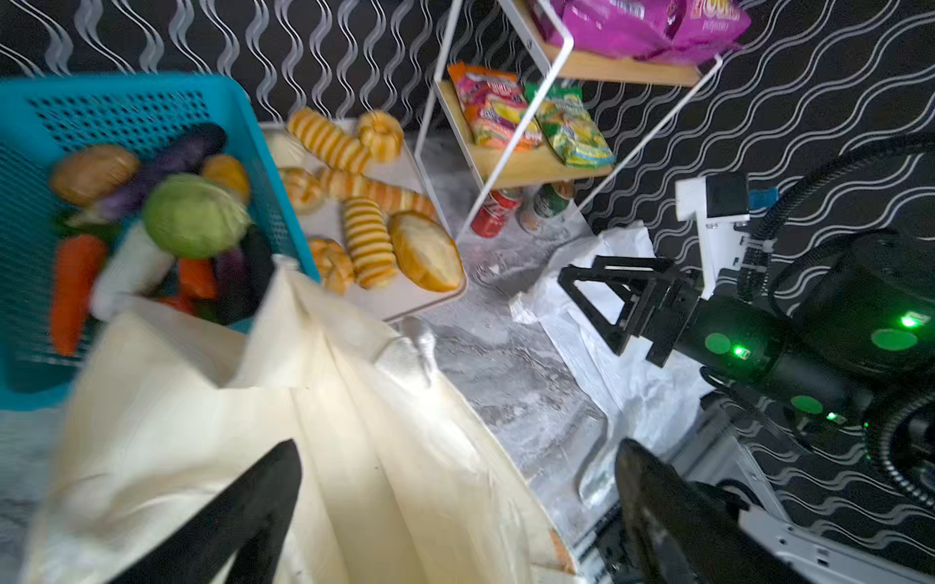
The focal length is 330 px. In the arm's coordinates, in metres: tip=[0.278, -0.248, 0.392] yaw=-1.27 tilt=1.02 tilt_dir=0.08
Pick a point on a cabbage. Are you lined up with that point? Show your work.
Cabbage: pixel (196, 220)
Going straight down, the gripper lands at: (354, 470)
Error right in the picture ≈ -0.211 m
Error up in the picture ≈ 0.228 m
Picture right, in the arm's axes = (cos(yaw), sin(yaw)) = (cos(-1.27), sin(-1.27)) = (0.296, -0.955)
Picture up, in the arm's axes = (-sin(yaw), cos(yaw)) = (0.955, 0.296)
Move = error right × picture right + error up × picture up = -0.211 × (0.296, -0.955) + 0.228 × (0.955, 0.296) = (0.155, 0.269) m
Target = tip + move = (0.278, -0.248) + (0.155, 0.269) = (0.433, 0.021) m
Distance to move = √(0.155² + 0.269²) = 0.310 m
Lined up (within 0.02 m)? 0.310 ≥ 0.02, so no
